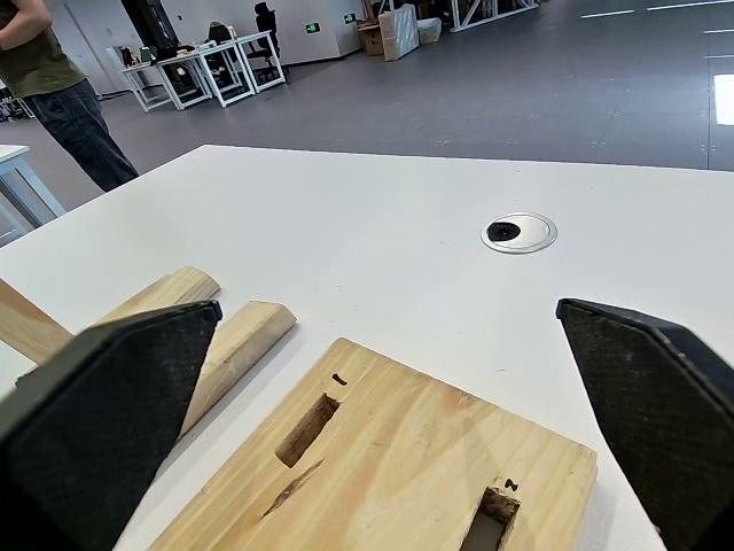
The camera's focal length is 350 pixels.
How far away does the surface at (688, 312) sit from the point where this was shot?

196 mm

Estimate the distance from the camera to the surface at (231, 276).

335 mm

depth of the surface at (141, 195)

575 mm

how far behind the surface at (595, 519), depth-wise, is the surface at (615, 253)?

105 mm

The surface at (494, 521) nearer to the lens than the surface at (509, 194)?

yep

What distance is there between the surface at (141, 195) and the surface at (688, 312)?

703 mm

